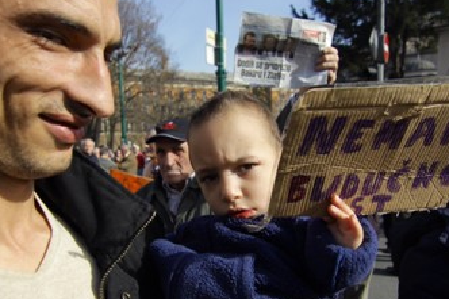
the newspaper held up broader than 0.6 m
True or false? false
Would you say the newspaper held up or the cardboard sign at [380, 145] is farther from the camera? the newspaper held up
